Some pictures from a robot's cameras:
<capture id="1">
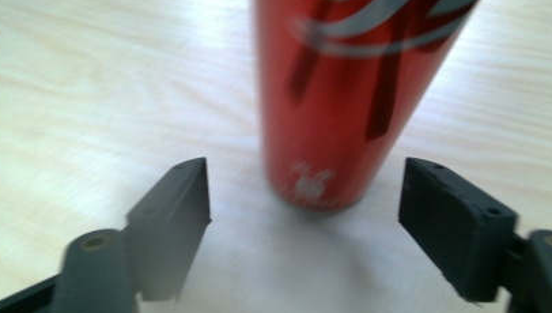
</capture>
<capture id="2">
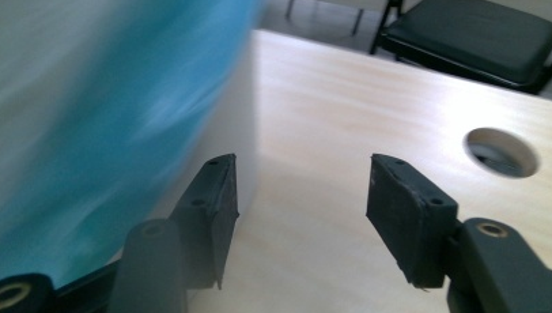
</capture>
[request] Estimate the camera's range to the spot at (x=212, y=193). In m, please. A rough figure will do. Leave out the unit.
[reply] 0.08
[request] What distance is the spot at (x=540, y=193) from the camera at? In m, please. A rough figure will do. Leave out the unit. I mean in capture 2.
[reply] 0.20
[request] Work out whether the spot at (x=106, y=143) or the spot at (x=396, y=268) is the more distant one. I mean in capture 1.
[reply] spot at (x=106, y=143)
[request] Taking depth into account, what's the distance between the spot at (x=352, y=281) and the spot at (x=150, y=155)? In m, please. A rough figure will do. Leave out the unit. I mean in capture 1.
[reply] 0.13
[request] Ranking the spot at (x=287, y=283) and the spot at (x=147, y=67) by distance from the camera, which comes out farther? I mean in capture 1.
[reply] spot at (x=147, y=67)
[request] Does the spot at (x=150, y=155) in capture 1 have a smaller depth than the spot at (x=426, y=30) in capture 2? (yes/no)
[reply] yes
